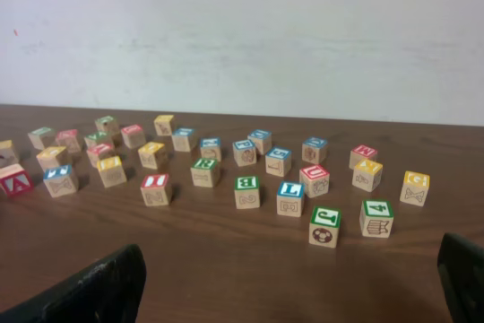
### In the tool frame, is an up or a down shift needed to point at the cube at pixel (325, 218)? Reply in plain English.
Move down.

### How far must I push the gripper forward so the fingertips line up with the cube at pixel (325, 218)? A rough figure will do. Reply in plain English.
Estimated 19 cm.

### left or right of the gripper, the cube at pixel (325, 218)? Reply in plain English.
Confirmed: right.

